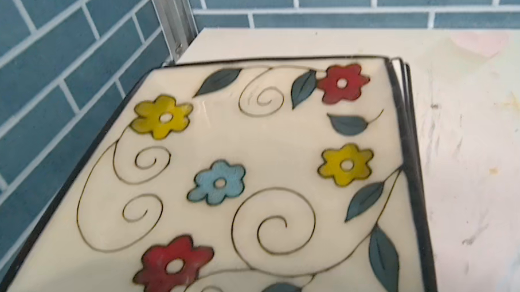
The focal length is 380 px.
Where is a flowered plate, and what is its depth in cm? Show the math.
Pixel: (234, 219)
Edge pixels: (51, 204), (423, 204)
Size in pixels = 423 - 51 = 372 px
True size ≈ 22.5 cm
Depth = focal length × true size / size in pixels = 380 × 22.5 / 372 = 23.0 cm
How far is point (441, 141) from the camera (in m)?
0.292
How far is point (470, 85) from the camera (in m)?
0.334
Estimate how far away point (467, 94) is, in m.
0.325
